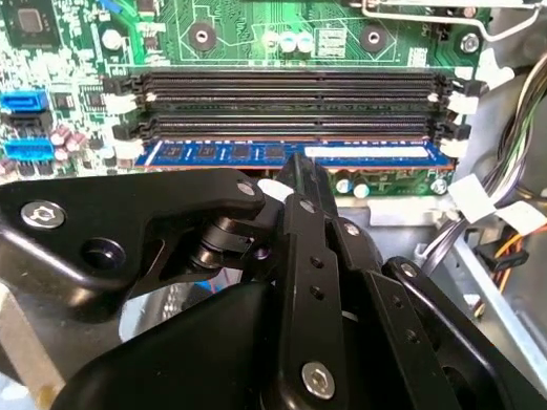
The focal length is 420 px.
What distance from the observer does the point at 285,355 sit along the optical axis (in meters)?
0.065

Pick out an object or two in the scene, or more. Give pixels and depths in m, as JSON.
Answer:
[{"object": "ram", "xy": [245, 152], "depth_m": 0.181}]

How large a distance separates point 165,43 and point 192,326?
5.71 inches

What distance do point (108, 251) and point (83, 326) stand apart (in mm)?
13

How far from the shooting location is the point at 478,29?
176 millimetres

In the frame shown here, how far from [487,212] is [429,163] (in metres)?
0.044

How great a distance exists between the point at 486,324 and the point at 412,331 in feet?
0.388

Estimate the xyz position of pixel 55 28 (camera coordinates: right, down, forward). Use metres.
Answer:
(-0.093, -0.075, 0.175)

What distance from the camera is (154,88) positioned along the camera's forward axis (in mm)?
183

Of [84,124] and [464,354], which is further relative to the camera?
[84,124]

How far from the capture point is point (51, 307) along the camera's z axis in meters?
0.065

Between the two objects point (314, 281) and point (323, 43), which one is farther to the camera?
point (323, 43)

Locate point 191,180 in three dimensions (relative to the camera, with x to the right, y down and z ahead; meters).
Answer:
(-0.020, -0.006, 0.100)

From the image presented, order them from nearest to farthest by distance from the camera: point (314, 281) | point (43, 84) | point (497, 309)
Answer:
1. point (314, 281)
2. point (497, 309)
3. point (43, 84)

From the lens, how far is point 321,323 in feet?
0.249

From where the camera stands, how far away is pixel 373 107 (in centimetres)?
19.4

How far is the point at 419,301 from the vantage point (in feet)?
0.354

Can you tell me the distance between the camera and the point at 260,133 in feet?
0.639
